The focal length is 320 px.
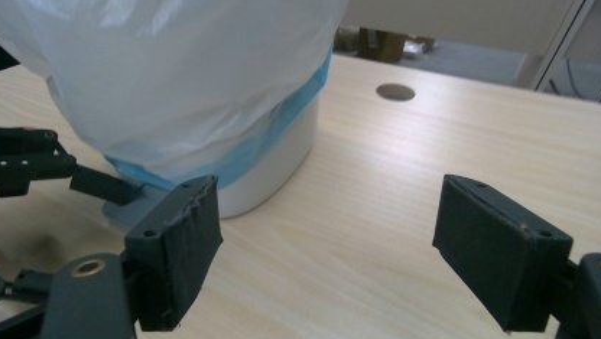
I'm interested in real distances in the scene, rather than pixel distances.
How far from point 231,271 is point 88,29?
164 mm

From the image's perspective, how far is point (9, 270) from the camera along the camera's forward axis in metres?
0.220

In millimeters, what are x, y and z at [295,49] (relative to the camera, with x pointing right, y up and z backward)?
(-3, 64, -168)

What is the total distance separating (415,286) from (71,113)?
222mm

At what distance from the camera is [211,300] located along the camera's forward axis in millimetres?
203

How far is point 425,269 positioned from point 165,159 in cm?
18.7

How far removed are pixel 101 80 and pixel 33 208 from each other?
205mm

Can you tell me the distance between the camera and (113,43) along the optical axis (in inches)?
4.79

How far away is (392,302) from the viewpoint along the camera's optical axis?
0.663 feet

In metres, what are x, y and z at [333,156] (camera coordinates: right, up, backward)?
(0.032, 0.013, -0.310)

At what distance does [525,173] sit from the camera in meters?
0.290

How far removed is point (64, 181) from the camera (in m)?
0.287

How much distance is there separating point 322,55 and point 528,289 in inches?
6.57

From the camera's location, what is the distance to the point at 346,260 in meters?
0.225

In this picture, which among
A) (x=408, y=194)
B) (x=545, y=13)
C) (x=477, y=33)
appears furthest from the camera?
(x=477, y=33)

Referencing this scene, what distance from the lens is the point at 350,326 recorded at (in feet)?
0.627

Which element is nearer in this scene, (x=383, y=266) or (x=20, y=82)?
(x=383, y=266)

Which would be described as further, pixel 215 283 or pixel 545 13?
pixel 545 13

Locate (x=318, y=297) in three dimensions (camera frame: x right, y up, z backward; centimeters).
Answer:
(1.2, -8.4, -20.5)

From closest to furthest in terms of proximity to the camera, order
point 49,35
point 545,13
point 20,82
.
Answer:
point 49,35 → point 20,82 → point 545,13

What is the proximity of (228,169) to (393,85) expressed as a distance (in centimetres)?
29.5

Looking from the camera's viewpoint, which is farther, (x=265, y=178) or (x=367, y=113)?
(x=367, y=113)

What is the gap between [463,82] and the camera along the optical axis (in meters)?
0.423
